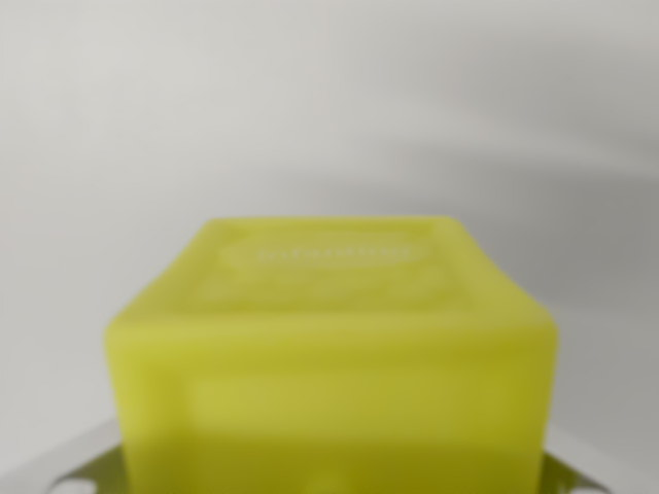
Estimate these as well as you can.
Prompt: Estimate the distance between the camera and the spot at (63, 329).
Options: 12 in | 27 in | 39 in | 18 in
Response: 12 in

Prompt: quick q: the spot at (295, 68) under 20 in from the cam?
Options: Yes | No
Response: Yes

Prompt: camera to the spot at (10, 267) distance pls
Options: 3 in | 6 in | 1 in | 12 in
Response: 12 in

